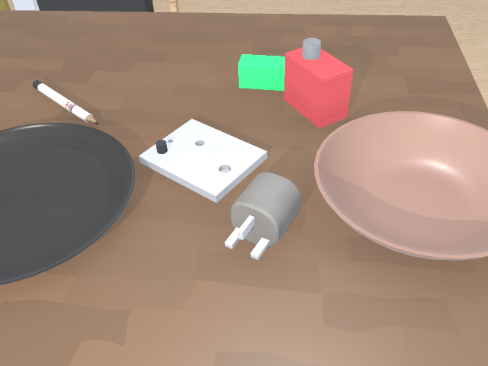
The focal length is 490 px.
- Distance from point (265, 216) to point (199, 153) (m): 0.127
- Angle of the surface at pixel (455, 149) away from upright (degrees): 48
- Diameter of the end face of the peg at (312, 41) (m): 0.017
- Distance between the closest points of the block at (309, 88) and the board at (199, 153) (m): 0.070
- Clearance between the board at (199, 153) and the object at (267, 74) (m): 0.083
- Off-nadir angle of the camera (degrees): 48
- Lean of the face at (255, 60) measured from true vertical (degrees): 89
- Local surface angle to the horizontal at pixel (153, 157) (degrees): 1
